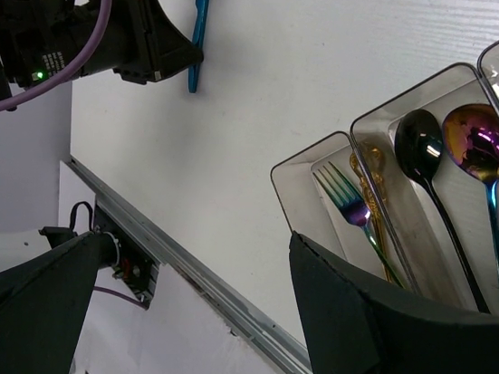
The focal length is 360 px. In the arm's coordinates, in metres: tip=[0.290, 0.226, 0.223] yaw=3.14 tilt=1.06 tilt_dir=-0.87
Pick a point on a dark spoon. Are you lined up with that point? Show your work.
Dark spoon: pixel (419, 140)
Where the gripper would land if lowered straight down: (397, 194)
Gap right in the picture ≈ 0.016 m
Gap up in the picture ≈ 0.044 m
Picture right, in the arm's axes = (cos(yaw), sin(yaw)) = (cos(3.14), sin(3.14)) = (-1.000, 0.002)
Picture up, in the arm's axes = (-sin(yaw), cos(yaw)) = (-0.002, -1.000)
Move = gap right × picture right + gap up × picture up = 0.016 × (-1.000, 0.002) + 0.044 × (-0.002, -1.000) = (-0.016, -0.044) m
New position = tip + move = (0.290, 0.226) + (-0.016, -0.044) = (0.274, 0.182) m
Distance to move = √((-0.016)² + (-0.044)²) = 0.047 m
Lined up (within 0.02 m)? 0.047 ≥ 0.02, so no
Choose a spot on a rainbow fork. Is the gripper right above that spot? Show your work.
Rainbow fork: pixel (352, 206)
Where the gripper would land if lowered straight down: (397, 194)
Gap right in the picture ≈ -0.034 m
Gap up in the picture ≈ -0.014 m
Picture right, in the arm's axes = (cos(yaw), sin(yaw)) = (cos(3.14), sin(3.14)) = (-1.000, 0.002)
Picture up, in the arm's axes = (-sin(yaw), cos(yaw)) = (-0.002, -1.000)
Move = gap right × picture right + gap up × picture up = -0.034 × (-1.000, 0.002) + (-0.014) × (-0.002, -1.000) = (0.034, 0.014) m
New position = tip + move = (0.290, 0.226) + (0.034, 0.014) = (0.324, 0.240) m
Distance to move = √(0.034² + 0.014²) = 0.037 m
Lined up (within 0.02 m)? 0.037 ≥ 0.02, so no
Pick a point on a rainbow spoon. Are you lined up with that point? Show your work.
Rainbow spoon: pixel (475, 128)
Where the gripper would land if lowered straight down: (397, 194)
Gap right in the picture ≈ 0.054 m
Gap up in the picture ≈ 0.051 m
Picture right, in the arm's axes = (cos(yaw), sin(yaw)) = (cos(3.14), sin(3.14)) = (-1.000, 0.002)
Picture up, in the arm's axes = (-sin(yaw), cos(yaw)) = (-0.002, -1.000)
Move = gap right × picture right + gap up × picture up = 0.054 × (-1.000, 0.002) + 0.051 × (-0.002, -1.000) = (-0.054, -0.051) m
New position = tip + move = (0.290, 0.226) + (-0.054, -0.051) = (0.236, 0.175) m
Distance to move = √((-0.054)² + (-0.051)²) = 0.074 m
Lined up (within 0.02 m)? 0.074 ≥ 0.02, so no
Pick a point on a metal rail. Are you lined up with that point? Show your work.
Metal rail: pixel (192, 272)
Where the gripper would land if lowered straight down: (397, 194)
Gap right in the picture ≈ -0.274 m
Gap up in the picture ≈ -0.144 m
Picture right, in the arm's axes = (cos(yaw), sin(yaw)) = (cos(3.14), sin(3.14)) = (-1.000, 0.002)
Picture up, in the arm's axes = (-sin(yaw), cos(yaw)) = (-0.002, -1.000)
Move = gap right × picture right + gap up × picture up = -0.274 × (-1.000, 0.002) + (-0.144) × (-0.002, -1.000) = (0.274, 0.143) m
New position = tip + move = (0.290, 0.226) + (0.274, 0.143) = (0.564, 0.369) m
Distance to move = √(0.274² + 0.143²) = 0.309 m
Lined up (within 0.02 m)? 0.309 ≥ 0.02, so no
